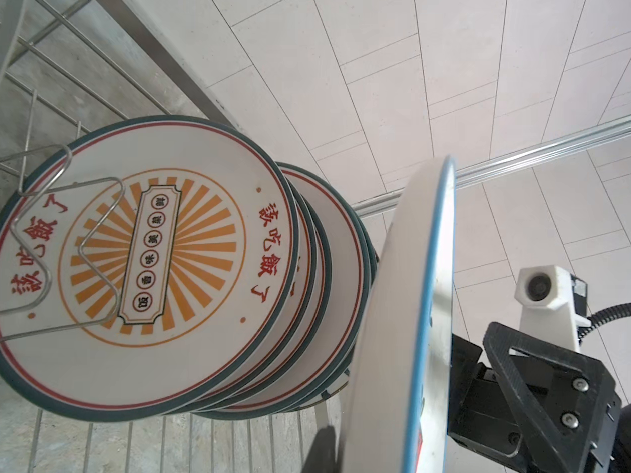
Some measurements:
**Question:** Estimate the distance from the camera to point x=233, y=391. Give it in cm. Number only.
**Answer:** 19.4

**Question:** is the camera less than 20 cm away from point x=557, y=289
Return a boolean.
**Answer:** False

**Question:** what depth is point x=225, y=310 at
Give it in cm. Number only.
**Answer:** 19.9

**Question:** Measure how far point x=465, y=264 and point x=432, y=1 are from each other. Give it in cm. Number only.
**Answer:** 51.1

